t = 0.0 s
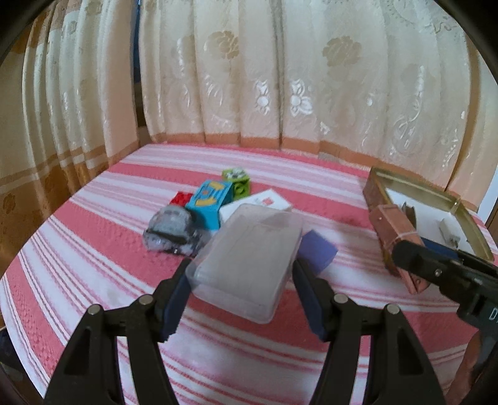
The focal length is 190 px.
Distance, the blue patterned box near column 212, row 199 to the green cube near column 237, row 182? roughly 6.0 cm
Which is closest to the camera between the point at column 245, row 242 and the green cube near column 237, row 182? the point at column 245, row 242
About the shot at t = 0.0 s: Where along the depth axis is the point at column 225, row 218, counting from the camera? roughly 20.5 cm
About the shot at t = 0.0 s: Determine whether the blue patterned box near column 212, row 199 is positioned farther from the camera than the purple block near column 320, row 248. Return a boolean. true
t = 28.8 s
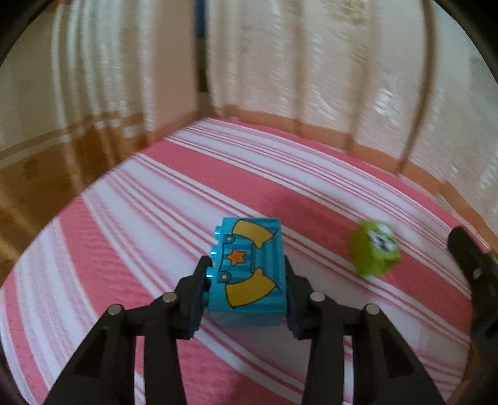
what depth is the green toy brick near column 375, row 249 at roughly 11.7 cm
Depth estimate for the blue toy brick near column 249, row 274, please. roughly 9.5 cm
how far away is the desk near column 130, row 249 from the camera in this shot roughly 15.2 cm
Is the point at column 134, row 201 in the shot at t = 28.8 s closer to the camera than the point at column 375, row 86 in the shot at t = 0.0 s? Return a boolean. true
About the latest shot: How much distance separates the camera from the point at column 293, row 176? roughly 22.7 cm
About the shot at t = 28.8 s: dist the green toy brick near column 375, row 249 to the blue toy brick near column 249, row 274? roughly 9.9 cm
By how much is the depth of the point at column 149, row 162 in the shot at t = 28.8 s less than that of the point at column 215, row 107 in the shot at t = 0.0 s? 14.1 cm
